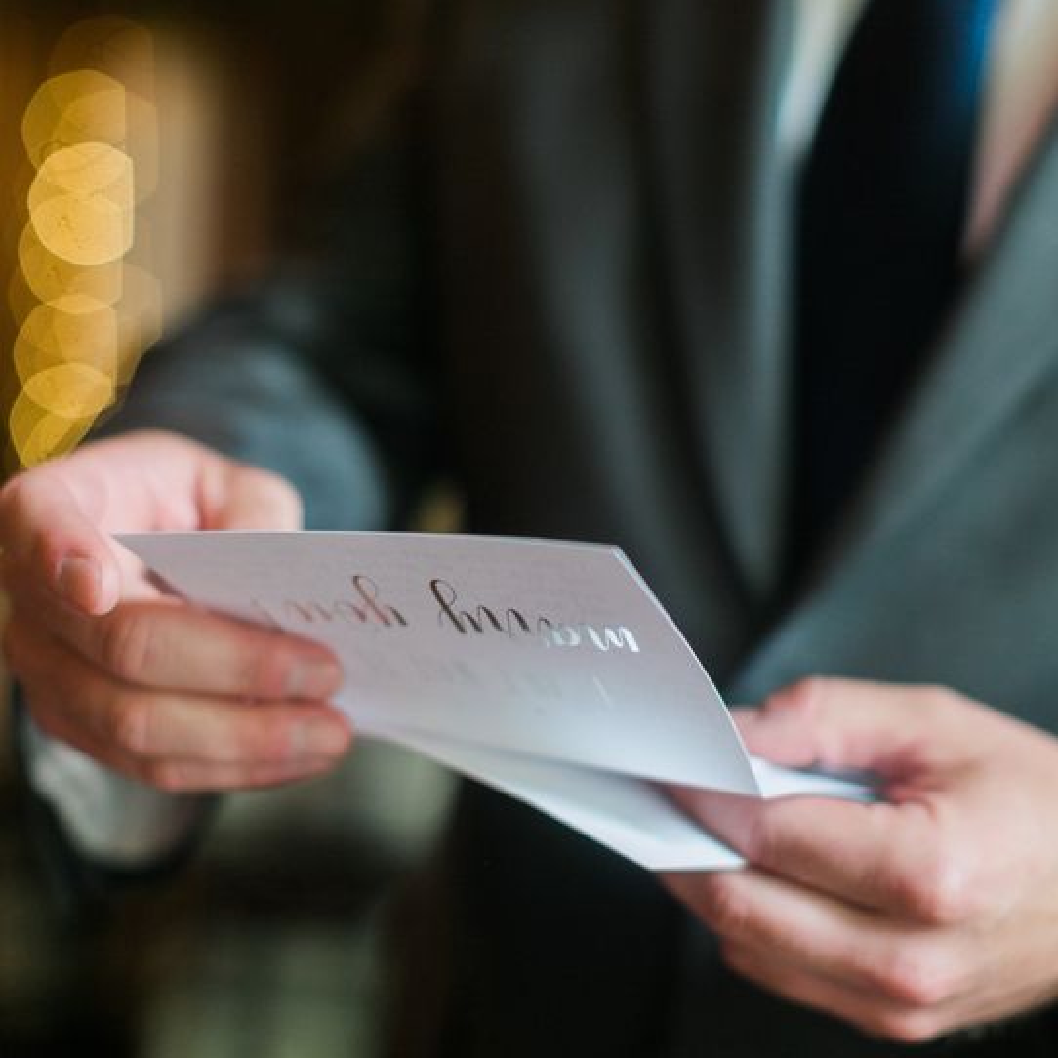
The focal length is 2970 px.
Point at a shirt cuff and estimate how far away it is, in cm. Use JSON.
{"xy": [108, 805], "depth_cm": 102.1}
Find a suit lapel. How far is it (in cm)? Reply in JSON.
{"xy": [729, 131], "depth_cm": 101.1}
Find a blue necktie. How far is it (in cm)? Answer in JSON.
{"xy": [896, 168], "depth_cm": 97.8}
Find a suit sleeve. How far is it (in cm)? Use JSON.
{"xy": [336, 307], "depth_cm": 113.3}
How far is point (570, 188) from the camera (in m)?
1.043
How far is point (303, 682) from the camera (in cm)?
85.1
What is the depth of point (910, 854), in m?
0.807
